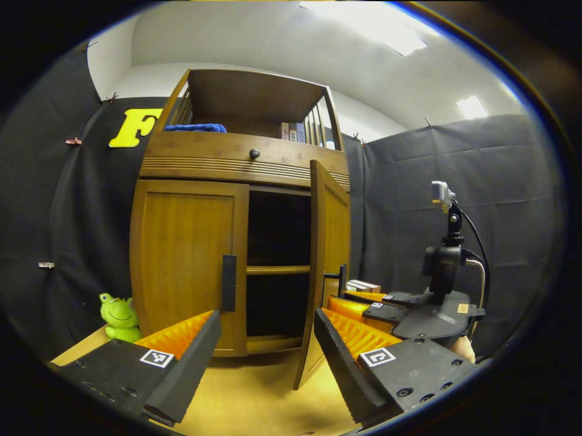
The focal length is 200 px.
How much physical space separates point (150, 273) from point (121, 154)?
802 millimetres

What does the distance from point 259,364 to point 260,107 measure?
1219mm

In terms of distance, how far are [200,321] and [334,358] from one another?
0.097 meters

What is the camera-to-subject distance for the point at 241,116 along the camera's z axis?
872 mm

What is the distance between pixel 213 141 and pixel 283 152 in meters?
0.188

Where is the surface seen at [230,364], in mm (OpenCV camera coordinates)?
(-173, 541, 432)

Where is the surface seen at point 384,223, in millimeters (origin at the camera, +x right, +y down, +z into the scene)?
(644, 36, 1222)

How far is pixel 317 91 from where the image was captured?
705mm

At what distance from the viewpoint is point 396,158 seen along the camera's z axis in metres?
1.193

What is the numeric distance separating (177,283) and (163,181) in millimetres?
272

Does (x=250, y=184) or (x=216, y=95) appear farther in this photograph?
(x=216, y=95)

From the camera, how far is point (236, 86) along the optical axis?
25.54 inches

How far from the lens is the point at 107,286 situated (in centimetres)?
54.8

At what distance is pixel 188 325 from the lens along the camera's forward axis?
0.099 meters

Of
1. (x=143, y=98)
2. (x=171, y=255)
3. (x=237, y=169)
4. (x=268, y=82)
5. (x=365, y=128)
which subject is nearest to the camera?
(x=171, y=255)

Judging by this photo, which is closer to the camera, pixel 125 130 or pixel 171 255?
pixel 171 255

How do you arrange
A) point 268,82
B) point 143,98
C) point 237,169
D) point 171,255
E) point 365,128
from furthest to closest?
1. point 365,128
2. point 143,98
3. point 268,82
4. point 237,169
5. point 171,255

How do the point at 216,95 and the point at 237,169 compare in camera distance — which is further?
the point at 216,95

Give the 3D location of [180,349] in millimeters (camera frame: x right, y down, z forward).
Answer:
(-58, 84, 71)

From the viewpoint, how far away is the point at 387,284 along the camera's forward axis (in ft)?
3.631

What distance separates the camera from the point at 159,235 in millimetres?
363

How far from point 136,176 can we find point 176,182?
0.575 metres

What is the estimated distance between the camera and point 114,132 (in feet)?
2.054
